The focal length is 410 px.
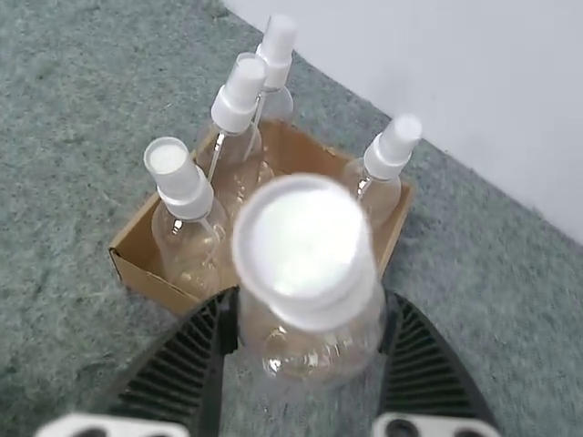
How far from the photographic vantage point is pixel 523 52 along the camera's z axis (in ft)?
1.01

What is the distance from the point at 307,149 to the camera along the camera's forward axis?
31.6cm

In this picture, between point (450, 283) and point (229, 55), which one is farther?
point (229, 55)

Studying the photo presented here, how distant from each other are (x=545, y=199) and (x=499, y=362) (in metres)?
0.16

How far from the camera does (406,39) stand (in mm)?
354

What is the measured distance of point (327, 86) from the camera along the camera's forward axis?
41.8 centimetres

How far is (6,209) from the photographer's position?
0.28 meters

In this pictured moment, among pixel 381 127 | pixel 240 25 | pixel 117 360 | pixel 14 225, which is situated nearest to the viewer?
pixel 117 360

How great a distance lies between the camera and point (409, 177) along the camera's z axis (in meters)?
0.37

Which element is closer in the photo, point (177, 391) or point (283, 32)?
point (177, 391)

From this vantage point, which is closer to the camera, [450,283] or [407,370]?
[407,370]

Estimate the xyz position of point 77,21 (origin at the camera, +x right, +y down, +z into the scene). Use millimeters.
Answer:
(-216, -192, 397)

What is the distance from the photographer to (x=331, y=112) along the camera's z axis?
399mm

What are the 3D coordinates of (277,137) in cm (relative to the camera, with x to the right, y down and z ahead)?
(-1.8, -6.4, 31.8)

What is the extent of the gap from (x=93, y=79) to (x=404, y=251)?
1.001 ft

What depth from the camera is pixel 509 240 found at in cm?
35.5

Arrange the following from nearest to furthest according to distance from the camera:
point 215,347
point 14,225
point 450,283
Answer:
point 215,347 → point 14,225 → point 450,283

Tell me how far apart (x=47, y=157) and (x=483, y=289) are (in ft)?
1.15

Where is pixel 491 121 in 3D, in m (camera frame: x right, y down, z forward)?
(0.164, -0.084, 0.355)

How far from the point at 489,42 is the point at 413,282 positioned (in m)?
0.19

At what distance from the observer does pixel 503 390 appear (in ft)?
0.93

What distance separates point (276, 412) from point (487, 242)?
0.729ft

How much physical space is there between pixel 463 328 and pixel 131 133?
0.988 ft
